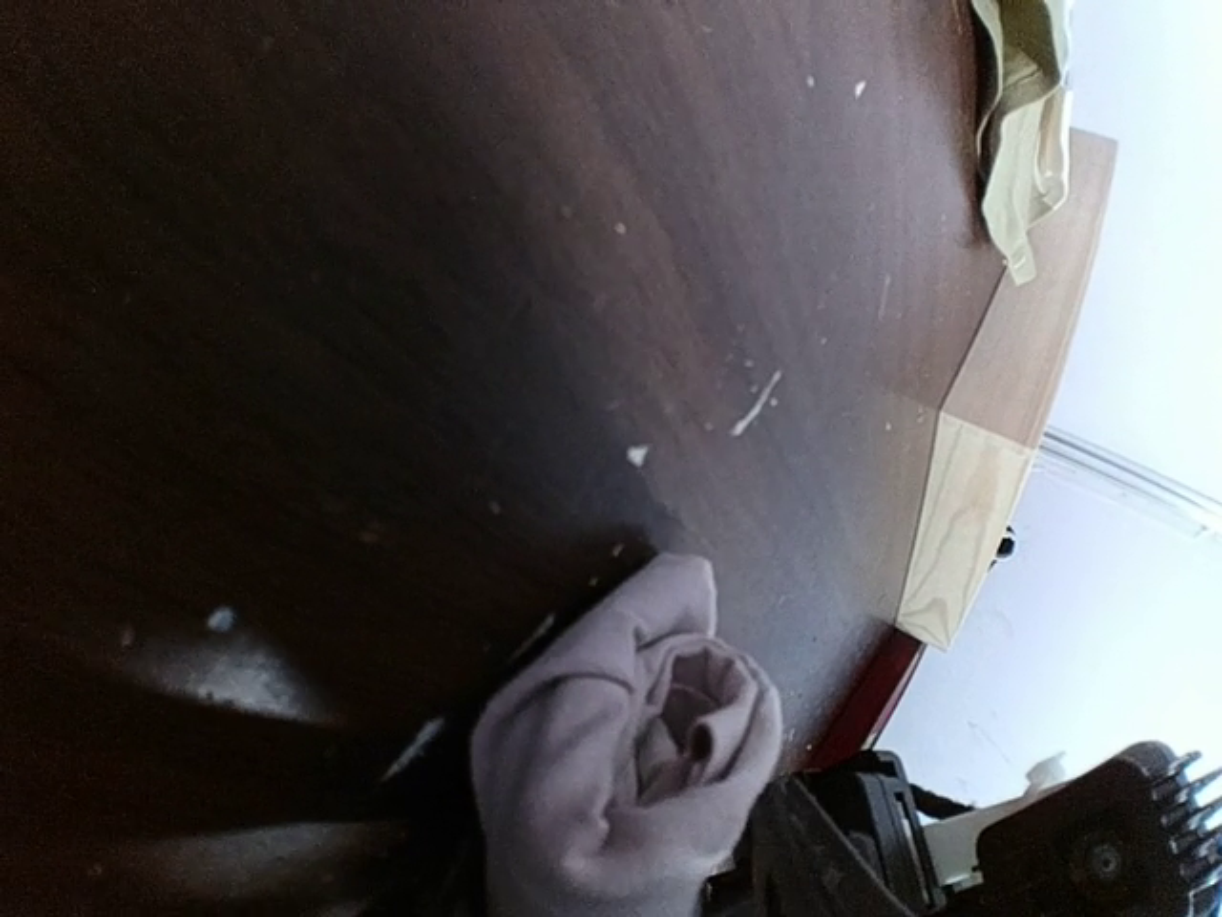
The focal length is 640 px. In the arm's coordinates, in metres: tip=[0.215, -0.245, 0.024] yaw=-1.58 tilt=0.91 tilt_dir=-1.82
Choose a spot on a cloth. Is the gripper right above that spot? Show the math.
Cloth: pixel (625, 755)
Spot straight below the gripper: (550, 743)
Error right in the picture ≈ -0.002 m
Error up in the picture ≈ 0.022 m
Picture right, in the arm's axes = (cos(yaw), sin(yaw)) = (cos(-1.58), sin(-1.58)) = (-0.009, -1.000)
Picture up, in the arm's axes = (-sin(yaw), cos(yaw)) = (1.000, -0.009)
Move = error right × picture right + error up × picture up = -0.002 × (-0.009, -1.000) + 0.022 × (1.000, -0.009) = (0.022, 0.002) m
Goal = tip + move = (0.215, -0.245) + (0.022, 0.002) = (0.237, -0.243) m
Distance to move = √(0.022² + 0.002²) = 0.022 m
Lined up (within 0.02 m)? 0.022 ≥ 0.02, so no
